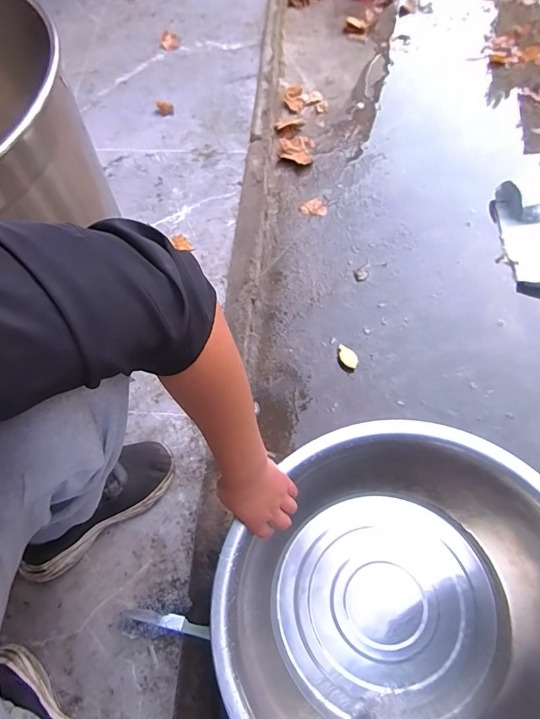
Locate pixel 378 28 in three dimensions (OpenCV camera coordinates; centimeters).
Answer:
(31.3, -95.3, 143.9)

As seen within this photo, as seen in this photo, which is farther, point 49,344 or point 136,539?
point 136,539

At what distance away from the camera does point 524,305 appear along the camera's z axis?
36.43 inches

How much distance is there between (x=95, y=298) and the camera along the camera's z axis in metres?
0.229

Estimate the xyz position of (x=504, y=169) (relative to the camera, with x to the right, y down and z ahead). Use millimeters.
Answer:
(562, -437, 1125)

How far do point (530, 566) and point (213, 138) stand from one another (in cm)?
109.6

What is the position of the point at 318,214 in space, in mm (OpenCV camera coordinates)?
(109, -323, 1050)

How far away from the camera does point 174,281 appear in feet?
0.896

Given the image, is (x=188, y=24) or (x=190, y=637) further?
(x=188, y=24)

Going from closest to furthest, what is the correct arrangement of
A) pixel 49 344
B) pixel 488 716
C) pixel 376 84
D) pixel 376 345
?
pixel 49 344, pixel 488 716, pixel 376 345, pixel 376 84

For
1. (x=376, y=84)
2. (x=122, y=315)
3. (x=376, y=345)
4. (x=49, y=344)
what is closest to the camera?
(x=49, y=344)

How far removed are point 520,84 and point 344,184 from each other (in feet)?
1.994

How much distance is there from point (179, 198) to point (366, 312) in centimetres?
49.8

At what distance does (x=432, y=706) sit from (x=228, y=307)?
2.474 feet

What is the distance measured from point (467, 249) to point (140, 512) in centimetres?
88.9

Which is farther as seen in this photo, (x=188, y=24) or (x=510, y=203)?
(x=188, y=24)

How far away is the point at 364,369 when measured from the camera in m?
0.835

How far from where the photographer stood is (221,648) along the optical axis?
455 mm

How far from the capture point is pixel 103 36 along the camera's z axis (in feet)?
4.273

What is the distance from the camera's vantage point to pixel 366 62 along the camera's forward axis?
1.344 m

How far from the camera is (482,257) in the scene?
3.244 feet

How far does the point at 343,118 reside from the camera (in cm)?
122.4

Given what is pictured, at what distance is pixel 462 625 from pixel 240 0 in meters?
1.631
